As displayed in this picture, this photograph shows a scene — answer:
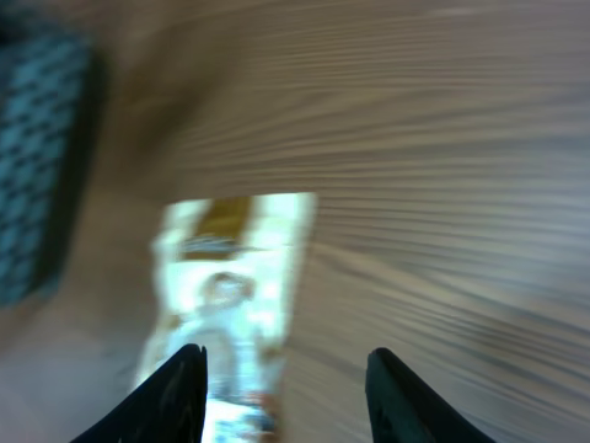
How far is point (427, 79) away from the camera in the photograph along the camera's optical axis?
274 mm

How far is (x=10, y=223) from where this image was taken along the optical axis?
43.7cm

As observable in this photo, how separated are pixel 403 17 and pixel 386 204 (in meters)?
0.141

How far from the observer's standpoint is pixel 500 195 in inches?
9.24

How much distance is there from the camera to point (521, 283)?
22.1cm

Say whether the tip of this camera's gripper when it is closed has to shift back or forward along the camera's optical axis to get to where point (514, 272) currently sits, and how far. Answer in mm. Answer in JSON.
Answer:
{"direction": "forward", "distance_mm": 128}

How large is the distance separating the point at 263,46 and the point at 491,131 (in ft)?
0.733

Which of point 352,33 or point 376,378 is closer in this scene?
point 376,378

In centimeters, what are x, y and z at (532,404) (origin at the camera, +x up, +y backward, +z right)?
(-9.5, -20.8, 12.4)

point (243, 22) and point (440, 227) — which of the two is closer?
point (440, 227)

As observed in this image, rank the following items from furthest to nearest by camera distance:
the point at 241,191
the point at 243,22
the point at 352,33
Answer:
the point at 243,22 > the point at 241,191 > the point at 352,33

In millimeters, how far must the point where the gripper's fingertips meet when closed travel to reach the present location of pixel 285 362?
213

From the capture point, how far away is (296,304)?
30.0cm

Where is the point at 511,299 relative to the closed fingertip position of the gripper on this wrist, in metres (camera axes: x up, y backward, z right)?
(-0.009, -0.127, 0.122)

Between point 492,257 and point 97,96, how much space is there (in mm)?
491

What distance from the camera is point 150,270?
405mm

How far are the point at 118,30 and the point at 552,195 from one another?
1.831 ft

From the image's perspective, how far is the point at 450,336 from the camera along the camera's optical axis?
236 millimetres

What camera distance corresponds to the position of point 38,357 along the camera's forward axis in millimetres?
499

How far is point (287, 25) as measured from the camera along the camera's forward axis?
1.178 feet

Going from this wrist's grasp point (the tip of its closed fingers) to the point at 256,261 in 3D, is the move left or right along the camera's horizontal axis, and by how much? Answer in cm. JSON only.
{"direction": "left", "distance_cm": 2.8}

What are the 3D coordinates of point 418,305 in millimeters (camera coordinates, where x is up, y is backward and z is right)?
(-53, -250, 77)

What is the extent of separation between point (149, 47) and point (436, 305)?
448 millimetres

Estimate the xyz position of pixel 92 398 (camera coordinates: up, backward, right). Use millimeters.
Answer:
(-189, -421, -216)

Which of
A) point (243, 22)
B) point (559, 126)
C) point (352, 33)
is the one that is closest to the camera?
point (559, 126)

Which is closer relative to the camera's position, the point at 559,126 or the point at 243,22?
the point at 559,126

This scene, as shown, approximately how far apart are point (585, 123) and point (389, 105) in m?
0.118
